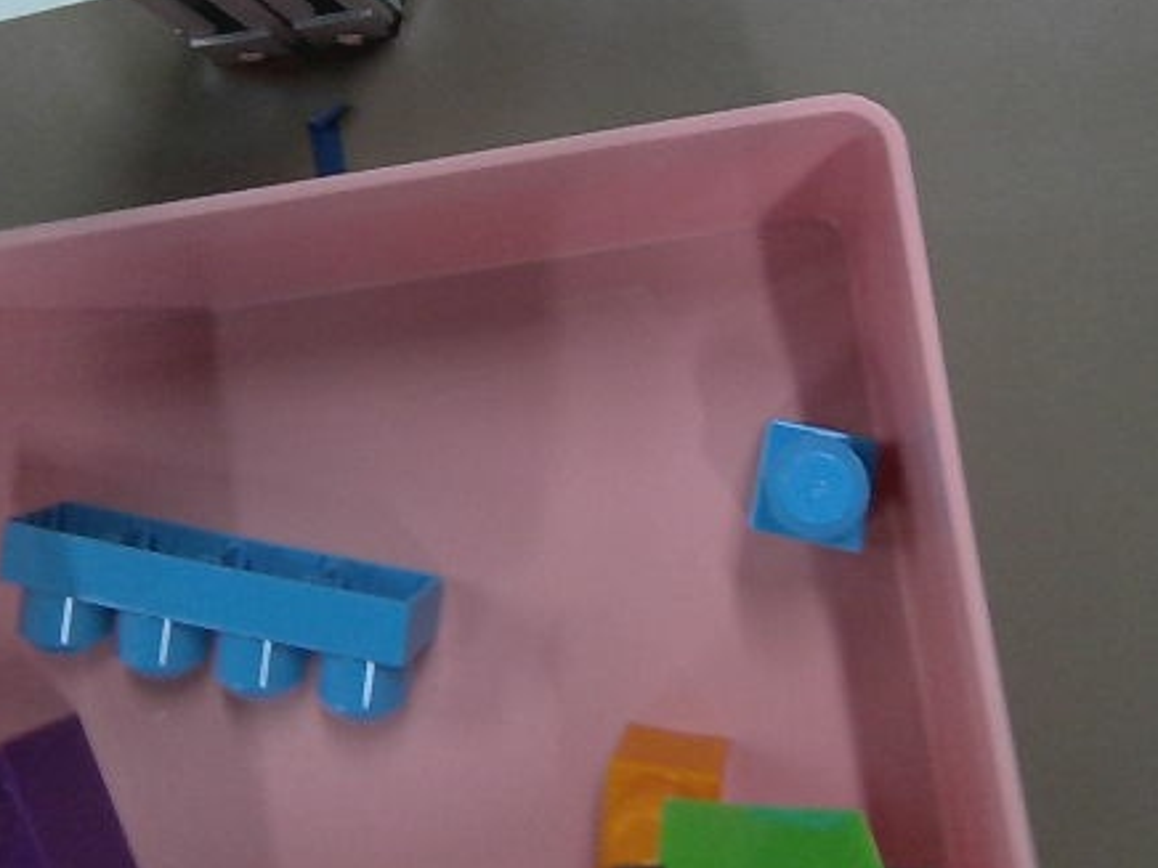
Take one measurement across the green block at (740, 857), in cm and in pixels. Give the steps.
Physical size ≈ 2.9 cm
Edges: (662, 857), (880, 857)
Size in pixels = 880 - 662 = 218 px
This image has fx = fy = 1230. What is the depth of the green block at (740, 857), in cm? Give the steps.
Depth = focal length * physical size / size in pixels = 1230 * 2.9 / 218 = 16.4 cm
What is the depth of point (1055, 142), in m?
0.384
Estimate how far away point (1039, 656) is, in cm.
36.4
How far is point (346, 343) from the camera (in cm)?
39.7
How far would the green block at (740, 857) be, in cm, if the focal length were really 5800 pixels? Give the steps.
Depth = focal length * physical size / size in pixels = 5800 * 2.9 / 218 = 77.2 cm
